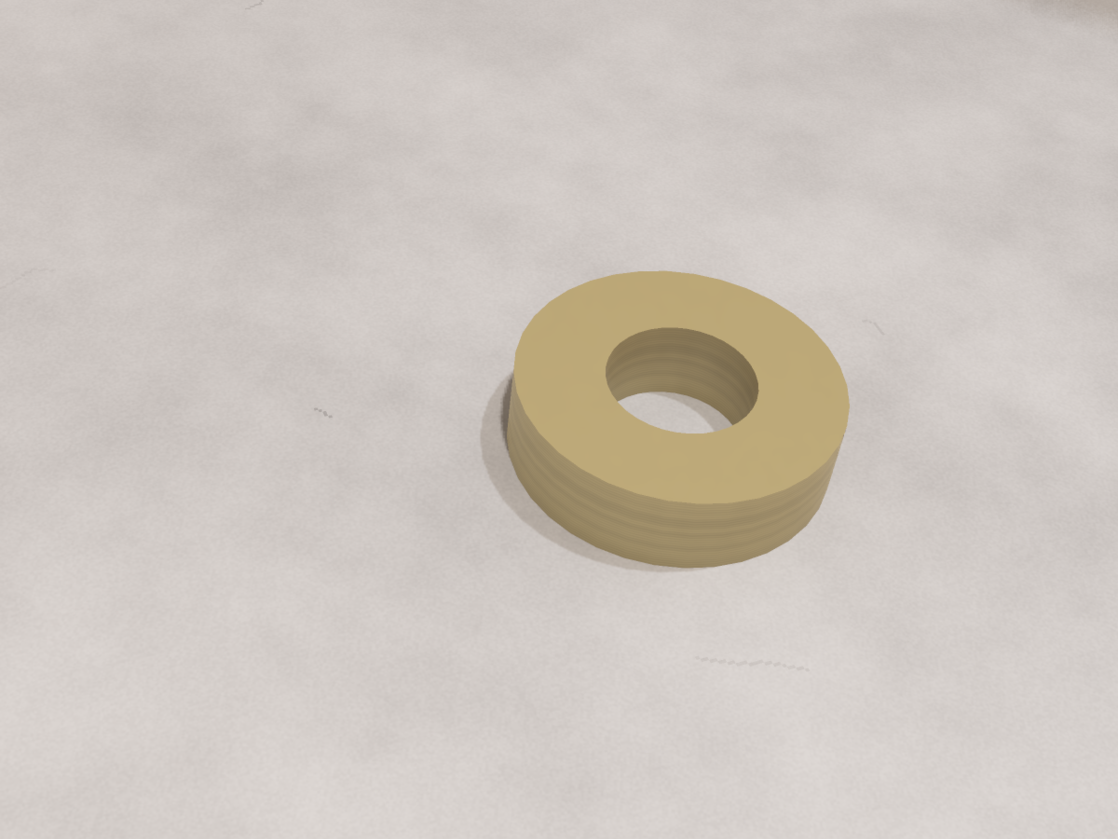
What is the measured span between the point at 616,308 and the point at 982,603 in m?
0.098

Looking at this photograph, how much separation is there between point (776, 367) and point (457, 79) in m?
0.149

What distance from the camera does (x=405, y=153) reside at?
16.23 inches

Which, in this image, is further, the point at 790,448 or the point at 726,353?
the point at 726,353

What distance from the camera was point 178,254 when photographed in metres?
0.375

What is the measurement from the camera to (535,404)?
32.4 cm

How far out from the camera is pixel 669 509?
0.310 metres

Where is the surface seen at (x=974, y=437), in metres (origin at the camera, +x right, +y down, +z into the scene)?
(0.092, 0.004, 0.357)

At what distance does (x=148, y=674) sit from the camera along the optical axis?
0.291 m

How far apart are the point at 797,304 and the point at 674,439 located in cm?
7.9

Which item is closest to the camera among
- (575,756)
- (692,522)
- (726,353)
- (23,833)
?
(23,833)

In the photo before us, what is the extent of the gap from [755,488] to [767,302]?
0.057 m

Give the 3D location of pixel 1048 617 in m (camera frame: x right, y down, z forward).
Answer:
(0.098, 0.040, 0.322)

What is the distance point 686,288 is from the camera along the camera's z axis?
1.163 ft

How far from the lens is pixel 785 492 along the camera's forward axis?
0.314 m

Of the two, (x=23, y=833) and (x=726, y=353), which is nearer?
(x=23, y=833)

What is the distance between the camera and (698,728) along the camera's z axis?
295 mm

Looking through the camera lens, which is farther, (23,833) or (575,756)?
(575,756)

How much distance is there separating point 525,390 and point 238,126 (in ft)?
0.442

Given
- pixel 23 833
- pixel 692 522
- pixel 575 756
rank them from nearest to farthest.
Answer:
pixel 23 833
pixel 575 756
pixel 692 522

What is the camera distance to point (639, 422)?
323 millimetres

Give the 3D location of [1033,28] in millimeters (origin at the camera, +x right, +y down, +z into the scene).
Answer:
(144, -119, 490)

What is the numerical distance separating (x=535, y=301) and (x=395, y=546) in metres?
0.082
